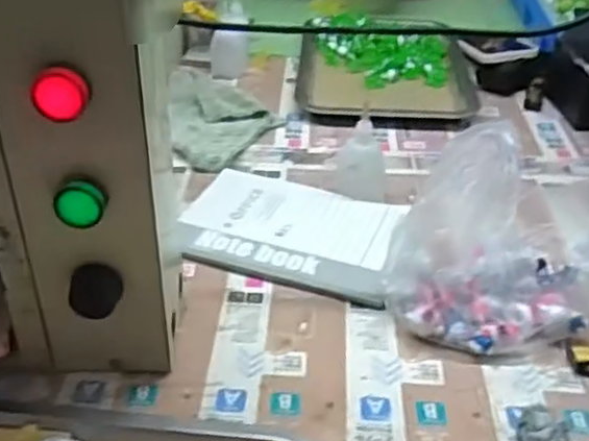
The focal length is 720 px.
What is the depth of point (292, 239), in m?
0.627
